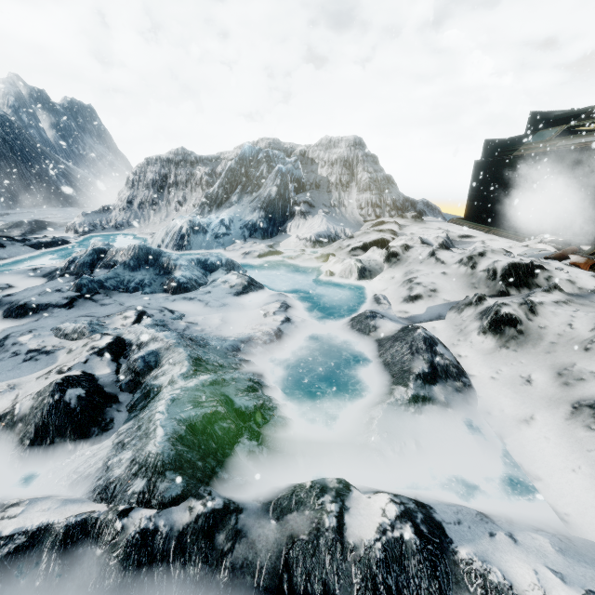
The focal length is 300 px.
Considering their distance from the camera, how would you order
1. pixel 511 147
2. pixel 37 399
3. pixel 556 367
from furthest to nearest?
pixel 511 147, pixel 556 367, pixel 37 399

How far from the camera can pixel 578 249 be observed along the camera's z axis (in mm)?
8109

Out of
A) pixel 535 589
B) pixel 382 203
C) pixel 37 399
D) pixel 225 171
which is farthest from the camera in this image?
pixel 225 171

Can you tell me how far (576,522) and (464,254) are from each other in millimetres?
6469

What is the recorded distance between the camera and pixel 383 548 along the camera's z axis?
2.32 m

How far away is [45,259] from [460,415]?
53.6 ft

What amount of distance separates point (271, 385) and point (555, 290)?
579cm

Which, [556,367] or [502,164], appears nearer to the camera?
[556,367]

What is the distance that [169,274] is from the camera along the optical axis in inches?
343

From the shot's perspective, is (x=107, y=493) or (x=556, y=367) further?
(x=556, y=367)

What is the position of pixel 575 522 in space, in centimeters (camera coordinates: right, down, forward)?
(258, 209, 277)

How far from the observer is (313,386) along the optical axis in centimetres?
501

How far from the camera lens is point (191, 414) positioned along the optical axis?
3443mm

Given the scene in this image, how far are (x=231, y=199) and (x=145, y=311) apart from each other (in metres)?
12.6

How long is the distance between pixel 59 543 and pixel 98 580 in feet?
1.65

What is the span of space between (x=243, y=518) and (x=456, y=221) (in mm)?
15624

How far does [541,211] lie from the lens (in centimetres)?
1027

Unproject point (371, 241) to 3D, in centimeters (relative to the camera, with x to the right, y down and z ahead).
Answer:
(283, -215, 1139)

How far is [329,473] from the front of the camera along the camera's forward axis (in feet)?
11.1

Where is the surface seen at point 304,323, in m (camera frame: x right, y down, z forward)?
(0.16, 0.57, 6.62)

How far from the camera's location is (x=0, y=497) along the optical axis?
10.1ft

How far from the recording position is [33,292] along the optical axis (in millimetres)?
7789

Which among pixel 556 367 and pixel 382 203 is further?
pixel 382 203
